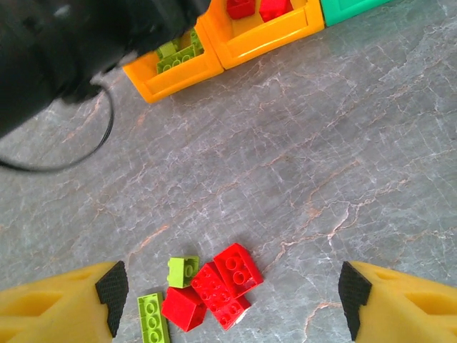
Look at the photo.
**Question:** Which way would a fan aimed from the red lego at (272, 11) at the red block at (183, 307) push the air, left or right as seen by the camera?
**Answer:** left

**Question:** To shift the view from the red lego at (272, 11) toward the red block at (183, 307), should the camera pan right or left?
**Answer:** left

